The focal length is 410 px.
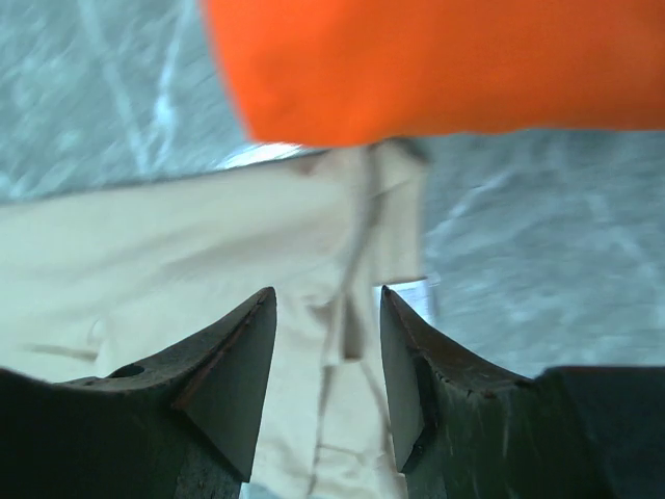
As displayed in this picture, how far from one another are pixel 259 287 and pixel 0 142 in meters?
0.207

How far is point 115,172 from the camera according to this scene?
264 millimetres

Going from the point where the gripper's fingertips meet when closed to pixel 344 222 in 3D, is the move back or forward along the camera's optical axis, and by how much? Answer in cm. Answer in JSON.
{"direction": "forward", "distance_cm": 8.9}

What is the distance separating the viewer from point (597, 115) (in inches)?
5.30

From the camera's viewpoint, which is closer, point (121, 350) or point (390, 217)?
point (390, 217)

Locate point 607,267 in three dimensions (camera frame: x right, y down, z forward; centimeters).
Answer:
(13.9, 1.0, 21.1)

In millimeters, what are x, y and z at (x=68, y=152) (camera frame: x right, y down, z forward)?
(-181, -63, 268)

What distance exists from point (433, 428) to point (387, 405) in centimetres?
23.0

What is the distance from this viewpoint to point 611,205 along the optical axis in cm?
20.1

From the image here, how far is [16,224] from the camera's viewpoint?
29.9 centimetres

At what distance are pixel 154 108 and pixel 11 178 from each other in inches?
5.32

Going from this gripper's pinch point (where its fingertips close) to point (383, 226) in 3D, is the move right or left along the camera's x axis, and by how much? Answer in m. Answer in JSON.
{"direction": "right", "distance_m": 0.030}

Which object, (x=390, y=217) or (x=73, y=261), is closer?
(x=390, y=217)

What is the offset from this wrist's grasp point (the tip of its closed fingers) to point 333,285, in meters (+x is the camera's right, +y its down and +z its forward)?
(0.000, 0.005, 0.105)

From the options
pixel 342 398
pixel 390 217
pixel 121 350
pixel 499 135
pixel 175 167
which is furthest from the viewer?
pixel 121 350

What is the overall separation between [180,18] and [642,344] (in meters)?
0.308

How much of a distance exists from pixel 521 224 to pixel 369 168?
0.280 ft

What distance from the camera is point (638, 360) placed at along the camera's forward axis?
8.82 inches

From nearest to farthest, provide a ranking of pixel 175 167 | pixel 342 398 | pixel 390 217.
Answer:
pixel 390 217 → pixel 175 167 → pixel 342 398

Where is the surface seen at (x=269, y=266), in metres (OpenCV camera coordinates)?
(-0.045, 0.012, 0.260)

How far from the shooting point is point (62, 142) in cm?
26.7

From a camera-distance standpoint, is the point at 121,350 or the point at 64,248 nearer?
the point at 64,248

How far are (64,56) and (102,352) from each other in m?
0.215

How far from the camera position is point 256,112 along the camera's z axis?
0.565ft

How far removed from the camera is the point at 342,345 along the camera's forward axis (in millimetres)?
268

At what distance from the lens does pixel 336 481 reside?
1.030 feet

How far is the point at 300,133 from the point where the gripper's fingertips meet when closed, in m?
0.078
